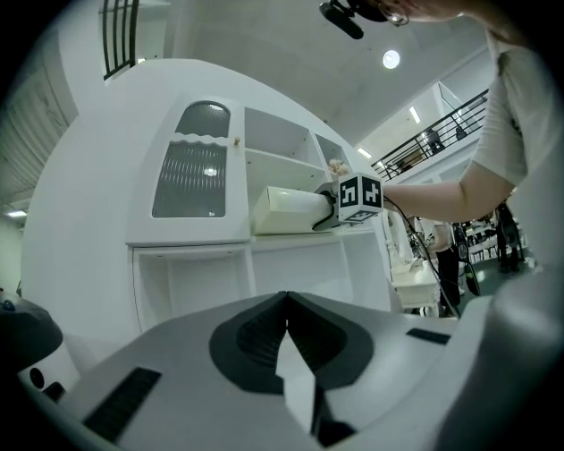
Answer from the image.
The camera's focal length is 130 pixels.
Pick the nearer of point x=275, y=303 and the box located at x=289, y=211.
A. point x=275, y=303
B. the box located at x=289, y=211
A. point x=275, y=303

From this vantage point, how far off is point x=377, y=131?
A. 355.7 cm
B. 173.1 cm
A. 355.7 cm

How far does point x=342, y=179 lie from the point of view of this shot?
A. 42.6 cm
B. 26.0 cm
B. 26.0 cm

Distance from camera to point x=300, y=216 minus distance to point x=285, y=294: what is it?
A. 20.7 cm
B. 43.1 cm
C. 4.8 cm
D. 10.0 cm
A. 20.7 cm

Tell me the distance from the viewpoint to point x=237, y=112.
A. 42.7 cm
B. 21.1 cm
A. 42.7 cm

